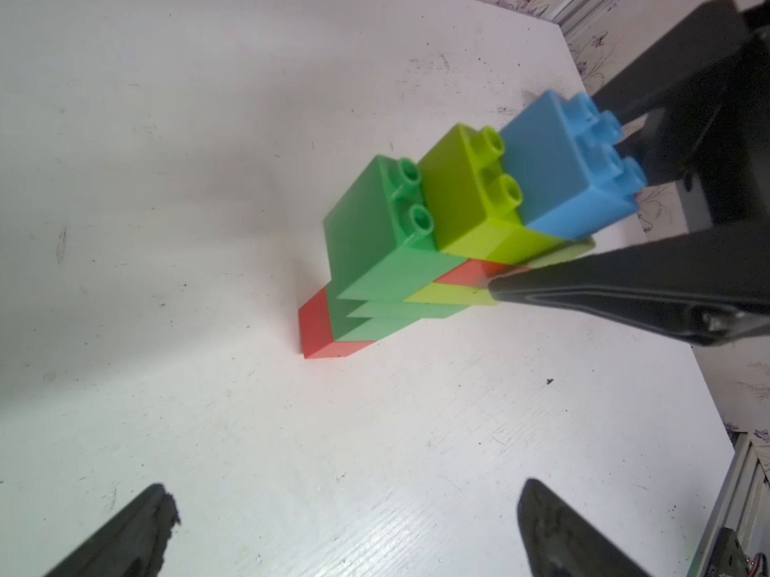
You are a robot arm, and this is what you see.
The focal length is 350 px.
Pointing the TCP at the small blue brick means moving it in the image up.
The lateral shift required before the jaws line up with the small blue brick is 59 mm to the right.
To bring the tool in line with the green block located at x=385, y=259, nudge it right.
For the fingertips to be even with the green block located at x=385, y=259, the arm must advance 34 mm.
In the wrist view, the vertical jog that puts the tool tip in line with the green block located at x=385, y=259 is 52 mm up.
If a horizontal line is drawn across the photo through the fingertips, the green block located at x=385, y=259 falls above it.
